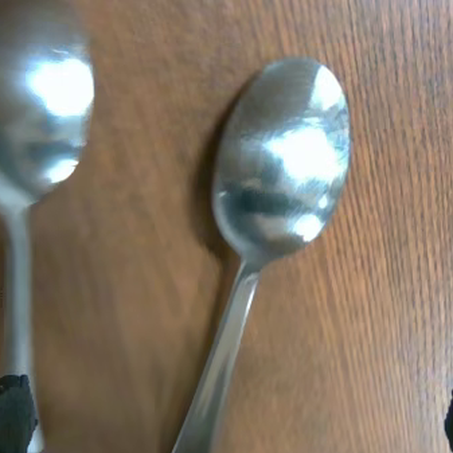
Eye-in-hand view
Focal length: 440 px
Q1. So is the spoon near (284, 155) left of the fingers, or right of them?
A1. right

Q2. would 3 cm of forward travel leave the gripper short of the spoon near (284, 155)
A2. Yep.

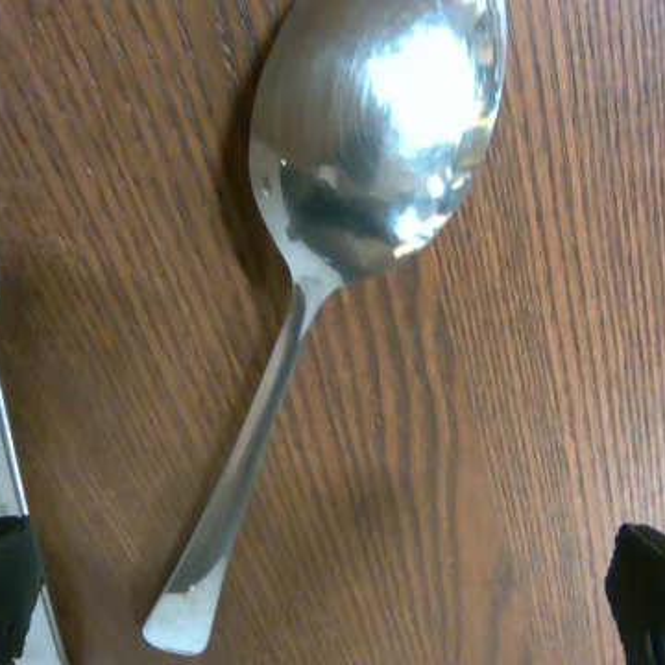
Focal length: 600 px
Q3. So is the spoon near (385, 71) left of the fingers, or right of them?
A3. right

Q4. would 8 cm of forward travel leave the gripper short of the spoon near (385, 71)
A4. Nope.

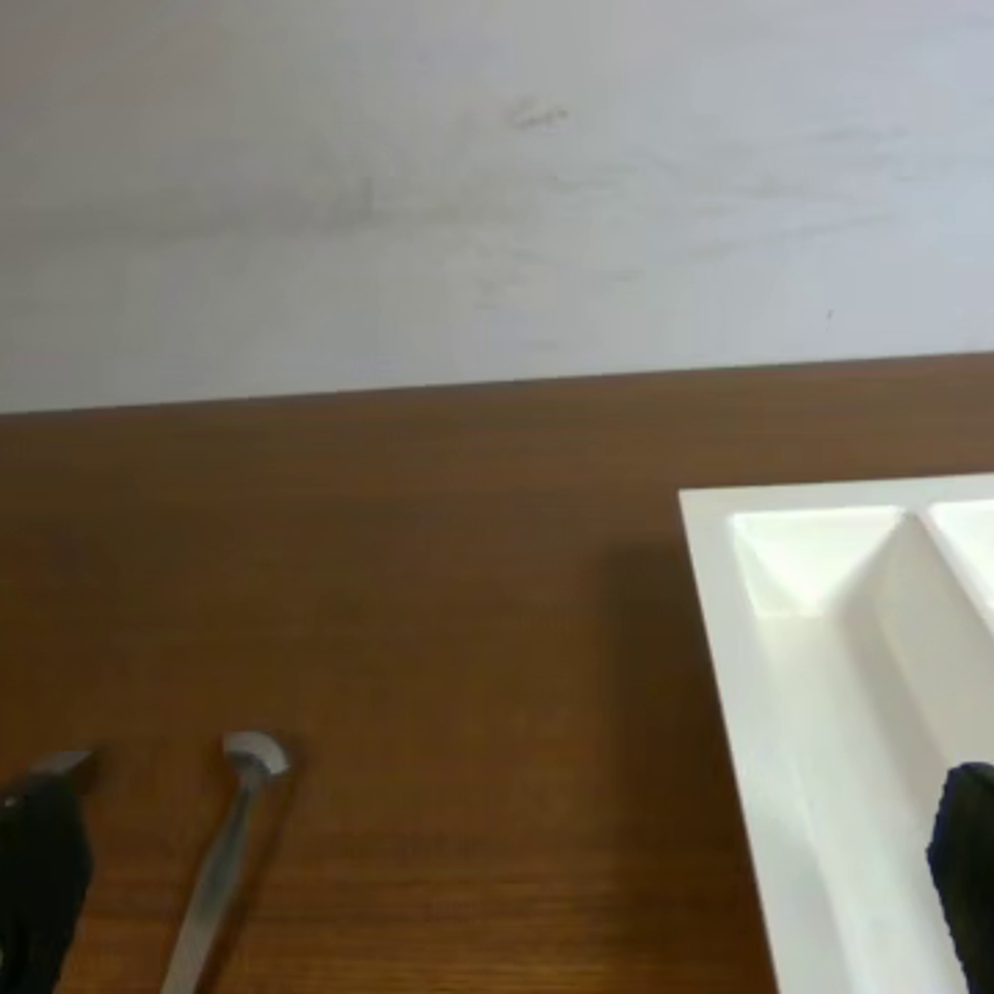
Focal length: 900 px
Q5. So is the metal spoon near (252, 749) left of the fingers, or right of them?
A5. left

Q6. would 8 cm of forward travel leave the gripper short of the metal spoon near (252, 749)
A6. Yep.

